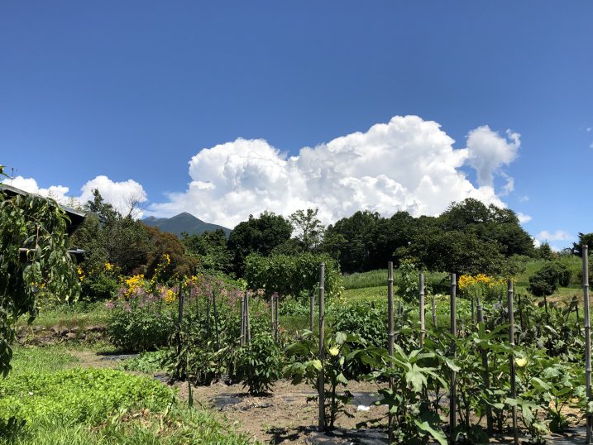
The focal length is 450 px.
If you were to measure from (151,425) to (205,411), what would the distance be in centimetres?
104

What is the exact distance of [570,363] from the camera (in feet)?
17.1

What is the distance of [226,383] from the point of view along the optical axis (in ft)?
23.0

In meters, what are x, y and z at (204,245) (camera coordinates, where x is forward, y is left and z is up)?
(38.87, 7.89, -1.97)

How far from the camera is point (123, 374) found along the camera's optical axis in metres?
6.47

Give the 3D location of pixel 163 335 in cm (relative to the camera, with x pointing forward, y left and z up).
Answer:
(1011, 297, -252)

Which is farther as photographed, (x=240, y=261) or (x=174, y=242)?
(x=240, y=261)

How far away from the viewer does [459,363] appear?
350cm

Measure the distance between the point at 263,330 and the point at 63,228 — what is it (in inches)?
183

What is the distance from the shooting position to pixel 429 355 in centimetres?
343

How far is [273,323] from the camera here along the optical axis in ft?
28.0

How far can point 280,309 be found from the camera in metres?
14.0

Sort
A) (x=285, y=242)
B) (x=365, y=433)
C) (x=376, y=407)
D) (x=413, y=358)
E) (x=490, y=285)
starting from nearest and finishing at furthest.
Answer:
(x=413, y=358), (x=365, y=433), (x=376, y=407), (x=490, y=285), (x=285, y=242)

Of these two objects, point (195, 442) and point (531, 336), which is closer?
point (195, 442)

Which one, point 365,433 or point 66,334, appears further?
point 66,334

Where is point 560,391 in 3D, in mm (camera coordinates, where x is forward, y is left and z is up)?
(3893, -2268, -1455)

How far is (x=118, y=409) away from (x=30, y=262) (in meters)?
1.98

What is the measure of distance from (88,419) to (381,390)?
2830 mm

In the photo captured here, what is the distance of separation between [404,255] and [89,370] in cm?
2468

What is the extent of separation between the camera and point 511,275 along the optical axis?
2454 cm

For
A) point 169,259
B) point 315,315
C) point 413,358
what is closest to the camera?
point 413,358

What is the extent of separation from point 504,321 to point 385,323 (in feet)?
6.27

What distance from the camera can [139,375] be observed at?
7493mm
